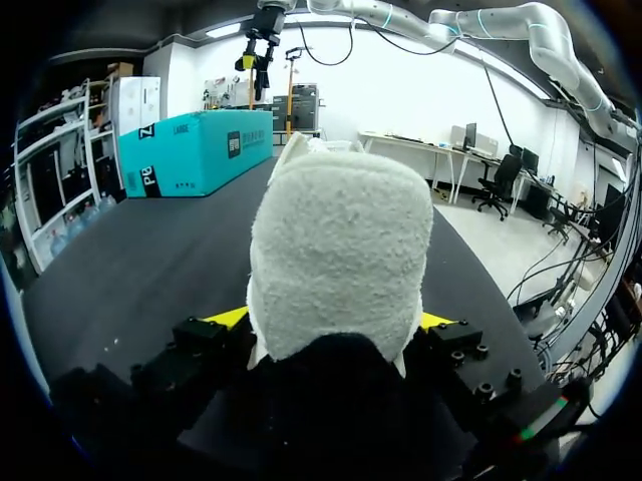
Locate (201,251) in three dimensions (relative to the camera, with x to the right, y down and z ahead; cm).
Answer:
(-13.5, 1.7, 20.1)

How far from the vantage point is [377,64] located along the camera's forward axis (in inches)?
87.52

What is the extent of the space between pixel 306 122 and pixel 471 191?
2.92 m

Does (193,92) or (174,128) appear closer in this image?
(174,128)

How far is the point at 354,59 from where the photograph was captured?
2.21 m

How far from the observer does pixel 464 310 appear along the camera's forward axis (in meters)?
0.15

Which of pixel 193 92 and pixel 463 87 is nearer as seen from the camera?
pixel 463 87

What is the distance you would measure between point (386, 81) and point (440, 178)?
1795 millimetres

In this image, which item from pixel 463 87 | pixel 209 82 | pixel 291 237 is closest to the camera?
pixel 291 237

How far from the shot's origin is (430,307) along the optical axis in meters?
0.15

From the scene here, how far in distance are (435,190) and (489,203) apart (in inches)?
37.41

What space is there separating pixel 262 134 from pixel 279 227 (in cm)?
59.6

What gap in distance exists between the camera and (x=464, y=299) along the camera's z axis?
15.7 cm

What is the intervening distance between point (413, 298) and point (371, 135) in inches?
104.38

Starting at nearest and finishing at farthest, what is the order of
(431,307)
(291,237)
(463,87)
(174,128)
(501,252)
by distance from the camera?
(291,237), (431,307), (174,128), (501,252), (463,87)

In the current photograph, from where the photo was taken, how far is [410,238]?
5.5 cm

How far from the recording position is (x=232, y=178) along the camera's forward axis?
1.387 feet

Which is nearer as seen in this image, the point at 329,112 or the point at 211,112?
the point at 211,112

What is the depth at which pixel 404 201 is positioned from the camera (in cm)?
5.4

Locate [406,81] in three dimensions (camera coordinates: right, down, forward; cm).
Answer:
(118.3, -225.7, 231.9)

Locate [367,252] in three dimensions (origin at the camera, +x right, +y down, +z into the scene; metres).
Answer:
(0.011, 0.004, 0.054)

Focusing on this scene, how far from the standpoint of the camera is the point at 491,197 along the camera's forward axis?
2462 mm

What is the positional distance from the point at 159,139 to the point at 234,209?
227 millimetres
